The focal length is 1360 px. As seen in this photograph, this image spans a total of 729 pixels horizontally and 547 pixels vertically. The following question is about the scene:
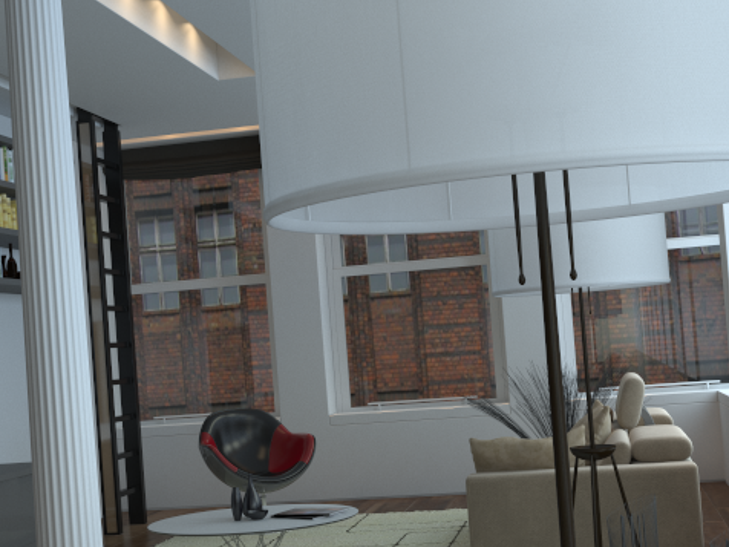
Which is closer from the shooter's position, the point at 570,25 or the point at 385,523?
the point at 570,25

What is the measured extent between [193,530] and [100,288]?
12.2 feet

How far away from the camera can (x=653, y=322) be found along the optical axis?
1066cm

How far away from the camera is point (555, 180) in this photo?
2.06 metres

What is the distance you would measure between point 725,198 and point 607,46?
60 cm

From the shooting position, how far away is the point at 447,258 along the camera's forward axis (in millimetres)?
10979

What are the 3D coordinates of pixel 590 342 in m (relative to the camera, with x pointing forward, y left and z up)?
(10.73, -1.77, -0.54)

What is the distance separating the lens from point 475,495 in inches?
237

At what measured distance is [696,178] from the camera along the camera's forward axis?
1.96 meters

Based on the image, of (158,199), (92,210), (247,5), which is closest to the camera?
(247,5)

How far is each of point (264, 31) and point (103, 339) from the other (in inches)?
323

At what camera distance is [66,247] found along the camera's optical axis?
3709 millimetres

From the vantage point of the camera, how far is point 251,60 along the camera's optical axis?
27.4 ft

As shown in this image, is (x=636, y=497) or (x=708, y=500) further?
(x=708, y=500)

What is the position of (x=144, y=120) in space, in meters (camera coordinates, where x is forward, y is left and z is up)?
(10.09, 1.64, 1.14)

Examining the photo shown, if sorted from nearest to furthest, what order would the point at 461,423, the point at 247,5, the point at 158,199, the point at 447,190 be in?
the point at 447,190, the point at 247,5, the point at 461,423, the point at 158,199

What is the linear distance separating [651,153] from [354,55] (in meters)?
0.33

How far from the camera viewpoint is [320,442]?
35.2 feet

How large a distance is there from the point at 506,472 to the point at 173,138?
5.77 m

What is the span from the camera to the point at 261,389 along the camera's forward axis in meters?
11.2

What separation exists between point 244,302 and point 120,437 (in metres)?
1.50

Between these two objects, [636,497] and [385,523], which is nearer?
[636,497]

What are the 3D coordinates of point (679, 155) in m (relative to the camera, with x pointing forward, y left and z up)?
(1.38, -0.32, 0.12)
